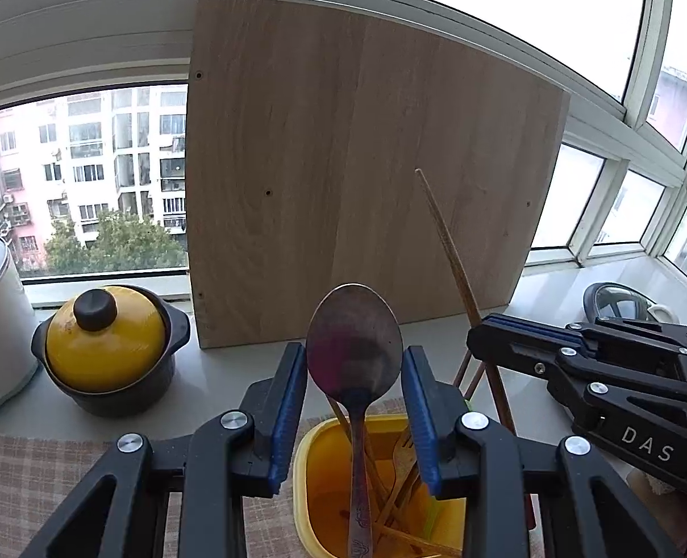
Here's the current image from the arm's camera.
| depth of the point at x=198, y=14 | 23.6 cm. |
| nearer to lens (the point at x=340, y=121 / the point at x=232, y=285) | The point at x=340, y=121. |
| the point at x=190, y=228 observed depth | 34.5 cm. |
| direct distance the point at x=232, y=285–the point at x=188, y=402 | 14.9 cm. |
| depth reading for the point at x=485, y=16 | 40.9 cm. |
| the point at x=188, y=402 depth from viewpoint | 36.3 cm. |
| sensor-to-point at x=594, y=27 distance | 45.9 cm. |
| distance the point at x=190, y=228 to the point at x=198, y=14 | 22.2 cm. |
